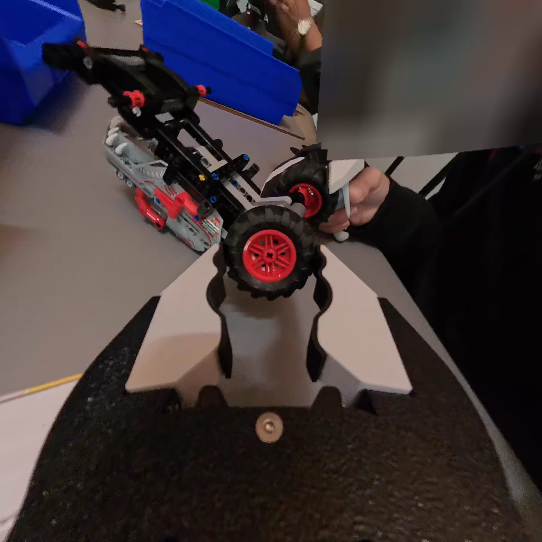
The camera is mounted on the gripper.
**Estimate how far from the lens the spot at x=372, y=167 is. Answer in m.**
I'd estimate 0.242 m.

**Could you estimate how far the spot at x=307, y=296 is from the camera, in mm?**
Roughly 228 mm from the viewpoint.

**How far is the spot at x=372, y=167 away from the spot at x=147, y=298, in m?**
Around 0.248 m, point to point.

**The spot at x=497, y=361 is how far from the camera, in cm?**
About 22.2 cm.

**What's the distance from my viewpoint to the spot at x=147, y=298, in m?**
Approximately 0.164 m.

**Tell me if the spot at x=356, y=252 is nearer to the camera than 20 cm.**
no

